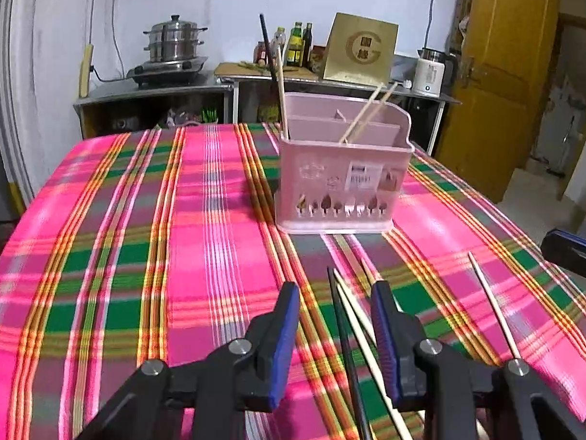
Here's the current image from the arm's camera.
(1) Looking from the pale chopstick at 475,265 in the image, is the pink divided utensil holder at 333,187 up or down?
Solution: up
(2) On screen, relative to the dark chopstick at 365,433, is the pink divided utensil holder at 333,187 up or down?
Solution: up
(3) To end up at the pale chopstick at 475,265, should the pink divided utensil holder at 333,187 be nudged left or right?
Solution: right
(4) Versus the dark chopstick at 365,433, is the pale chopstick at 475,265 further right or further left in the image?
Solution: right
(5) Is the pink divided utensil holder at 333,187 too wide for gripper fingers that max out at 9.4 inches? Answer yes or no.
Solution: no
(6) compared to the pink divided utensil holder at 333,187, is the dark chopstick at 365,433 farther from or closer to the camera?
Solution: closer
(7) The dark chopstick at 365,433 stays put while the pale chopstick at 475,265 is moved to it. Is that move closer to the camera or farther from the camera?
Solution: closer
